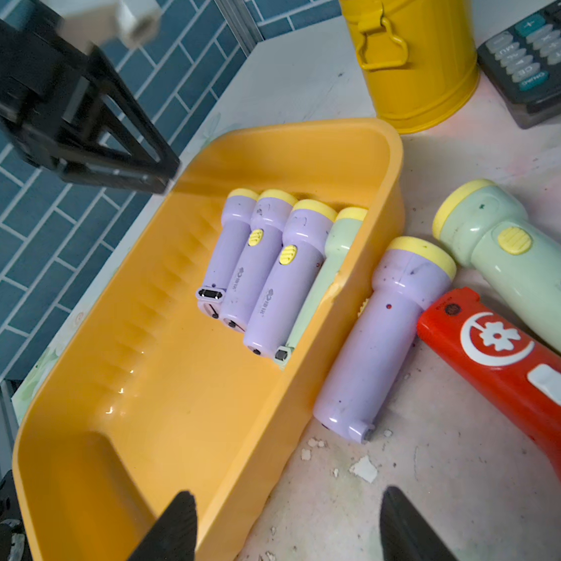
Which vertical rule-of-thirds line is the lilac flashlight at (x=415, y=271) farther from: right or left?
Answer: left
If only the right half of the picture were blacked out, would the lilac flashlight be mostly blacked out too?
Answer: yes
